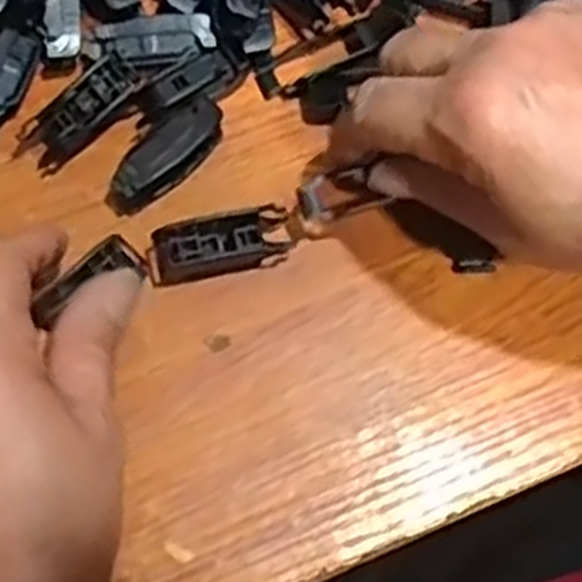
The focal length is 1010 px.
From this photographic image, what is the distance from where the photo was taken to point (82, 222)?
1.194 feet

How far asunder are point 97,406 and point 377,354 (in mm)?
110

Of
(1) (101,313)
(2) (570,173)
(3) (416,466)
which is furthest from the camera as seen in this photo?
(3) (416,466)

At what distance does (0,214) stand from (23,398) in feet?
0.381

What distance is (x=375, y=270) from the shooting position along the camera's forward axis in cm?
37.1

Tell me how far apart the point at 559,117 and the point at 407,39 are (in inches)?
2.58

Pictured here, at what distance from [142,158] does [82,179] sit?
0.090 ft

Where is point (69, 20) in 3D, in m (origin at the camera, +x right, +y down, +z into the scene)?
(-0.083, -0.102, 0.373)

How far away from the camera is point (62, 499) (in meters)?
0.269

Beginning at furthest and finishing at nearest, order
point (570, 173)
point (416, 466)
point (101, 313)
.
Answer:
1. point (416, 466)
2. point (101, 313)
3. point (570, 173)

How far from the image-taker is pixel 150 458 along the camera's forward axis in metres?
0.343

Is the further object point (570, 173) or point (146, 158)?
point (146, 158)

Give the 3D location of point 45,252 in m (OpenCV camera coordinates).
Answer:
(-0.079, -0.012, 0.320)

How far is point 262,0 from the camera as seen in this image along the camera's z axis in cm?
37.1

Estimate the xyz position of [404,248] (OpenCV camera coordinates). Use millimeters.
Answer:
(41, -16, 374)

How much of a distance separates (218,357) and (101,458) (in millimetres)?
80

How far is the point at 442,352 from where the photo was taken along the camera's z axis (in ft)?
1.189

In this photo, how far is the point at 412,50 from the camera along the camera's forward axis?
32.2 cm

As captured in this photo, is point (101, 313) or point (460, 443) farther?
point (460, 443)

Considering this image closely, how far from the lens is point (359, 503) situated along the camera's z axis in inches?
13.54

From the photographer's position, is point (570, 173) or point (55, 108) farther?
point (55, 108)

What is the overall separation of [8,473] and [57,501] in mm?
15

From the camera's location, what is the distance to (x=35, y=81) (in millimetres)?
380
